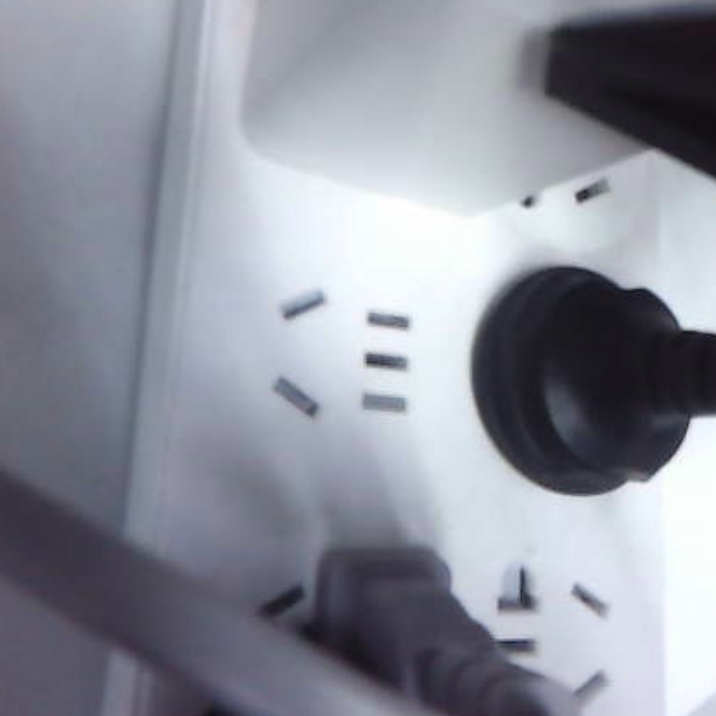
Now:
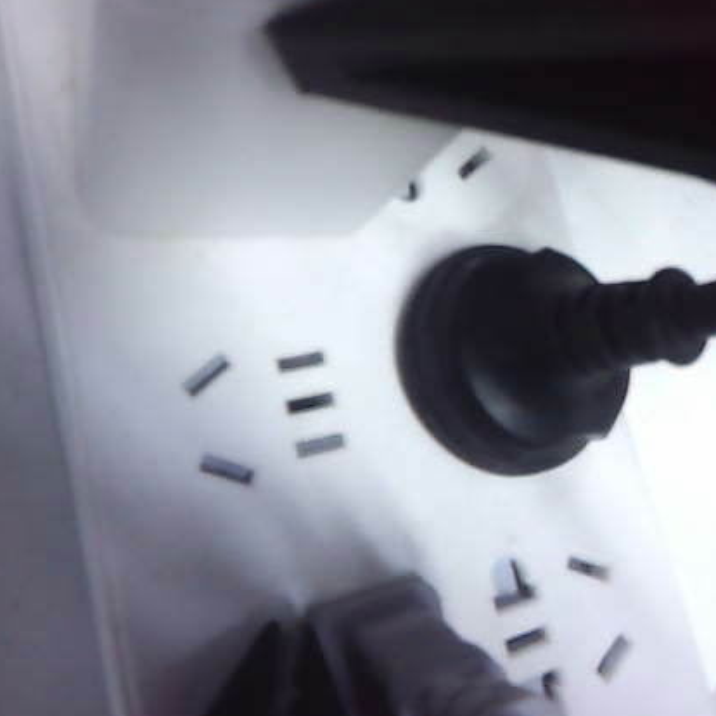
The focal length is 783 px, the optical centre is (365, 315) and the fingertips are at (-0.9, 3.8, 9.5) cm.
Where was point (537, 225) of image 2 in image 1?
[634, 264]
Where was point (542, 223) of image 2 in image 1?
[639, 264]
